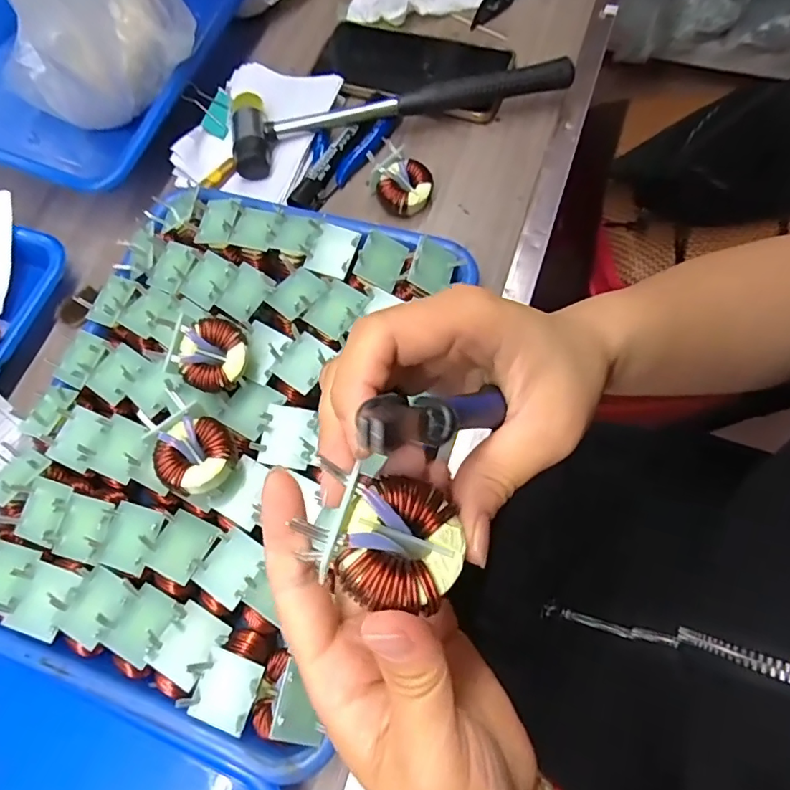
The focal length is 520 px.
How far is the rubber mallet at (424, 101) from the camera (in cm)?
41.8
